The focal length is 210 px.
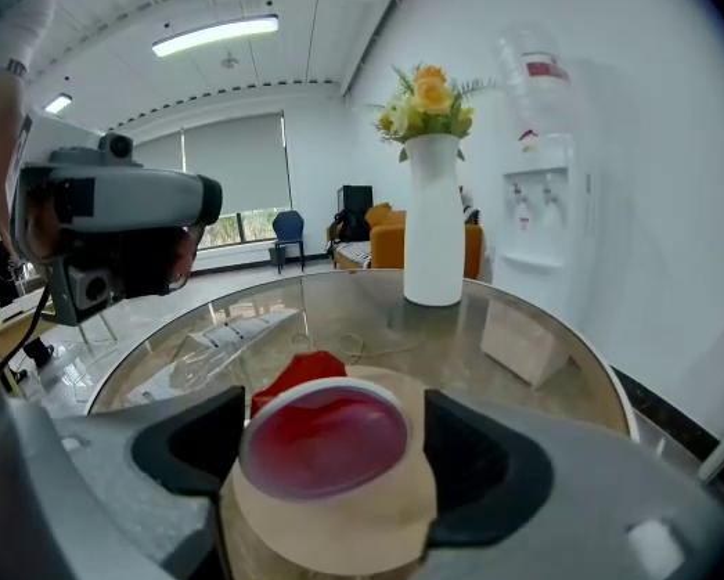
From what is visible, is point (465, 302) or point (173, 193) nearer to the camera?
point (173, 193)

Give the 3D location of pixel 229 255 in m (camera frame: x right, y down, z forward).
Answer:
(-2.132, -0.561, 2.934)

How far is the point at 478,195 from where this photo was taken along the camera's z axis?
1.15 m

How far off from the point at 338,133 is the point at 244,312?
367.9 cm

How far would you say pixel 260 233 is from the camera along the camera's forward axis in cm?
316.5

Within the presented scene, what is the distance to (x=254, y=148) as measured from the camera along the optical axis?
8.892 ft

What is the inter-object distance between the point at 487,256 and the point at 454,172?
1.11m

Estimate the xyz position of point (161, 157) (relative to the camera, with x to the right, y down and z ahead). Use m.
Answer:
(-3.304, -2.275, 2.183)

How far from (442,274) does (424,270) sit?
1.04 inches

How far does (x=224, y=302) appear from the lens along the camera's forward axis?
0.38m

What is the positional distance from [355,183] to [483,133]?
8.313 ft

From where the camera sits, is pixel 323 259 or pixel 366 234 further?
pixel 323 259

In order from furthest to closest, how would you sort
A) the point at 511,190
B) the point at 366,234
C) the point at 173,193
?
1. the point at 366,234
2. the point at 511,190
3. the point at 173,193

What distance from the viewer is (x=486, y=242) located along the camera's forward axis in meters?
1.17

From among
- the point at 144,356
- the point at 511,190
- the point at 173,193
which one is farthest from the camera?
the point at 511,190

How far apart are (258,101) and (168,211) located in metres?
4.10

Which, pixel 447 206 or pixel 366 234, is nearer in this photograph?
pixel 447 206

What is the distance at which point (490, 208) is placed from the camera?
108.6 cm

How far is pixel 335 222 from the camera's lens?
2.08 metres

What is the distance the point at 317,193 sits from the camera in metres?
3.12

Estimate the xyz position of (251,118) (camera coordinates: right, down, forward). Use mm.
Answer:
(-1730, -2848, 2533)

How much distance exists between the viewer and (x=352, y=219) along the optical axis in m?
1.97

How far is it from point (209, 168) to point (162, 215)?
12.999ft
